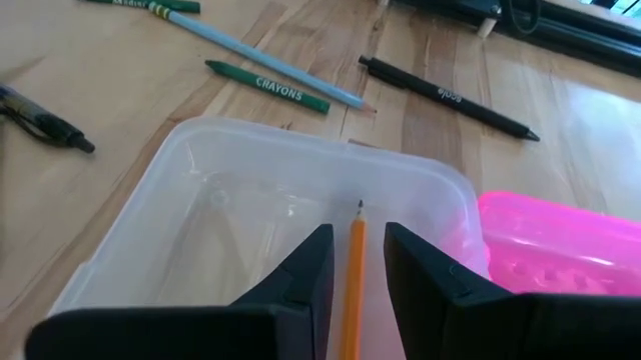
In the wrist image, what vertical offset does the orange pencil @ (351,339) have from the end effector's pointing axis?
48 mm down
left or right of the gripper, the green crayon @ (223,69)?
Left
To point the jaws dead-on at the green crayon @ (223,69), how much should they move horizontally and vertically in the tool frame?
77 mm to the left, 50 mm up
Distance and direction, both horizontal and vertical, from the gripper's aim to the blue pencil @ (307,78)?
23 mm to the left, 43 mm up
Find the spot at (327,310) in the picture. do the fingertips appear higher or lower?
Higher
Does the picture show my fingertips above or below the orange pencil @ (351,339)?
Above
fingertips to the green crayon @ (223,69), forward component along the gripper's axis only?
128 mm
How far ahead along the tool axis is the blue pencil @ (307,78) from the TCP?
140 mm
